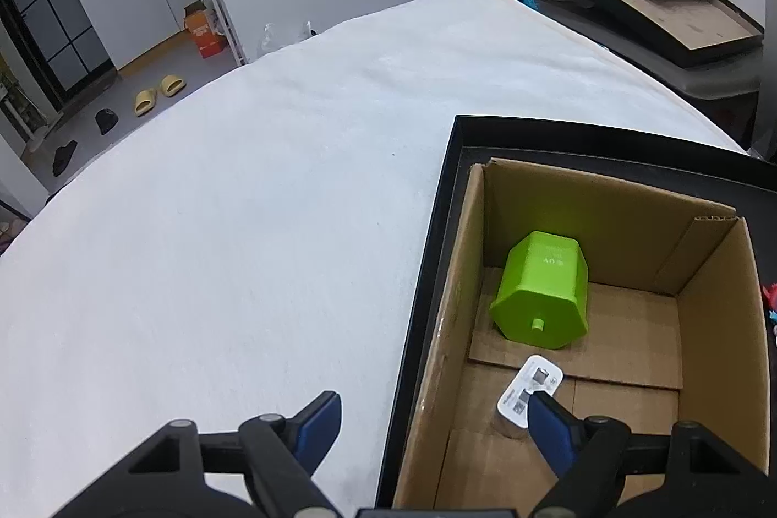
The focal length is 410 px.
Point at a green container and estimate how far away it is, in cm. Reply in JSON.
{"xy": [539, 307], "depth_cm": 21.2}
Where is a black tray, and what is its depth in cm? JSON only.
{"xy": [769, 196], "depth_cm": 28.8}
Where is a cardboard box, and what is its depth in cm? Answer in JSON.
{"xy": [674, 345], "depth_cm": 23.3}
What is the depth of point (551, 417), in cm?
11.6
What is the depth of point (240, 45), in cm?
114.9
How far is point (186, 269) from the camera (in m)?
0.318
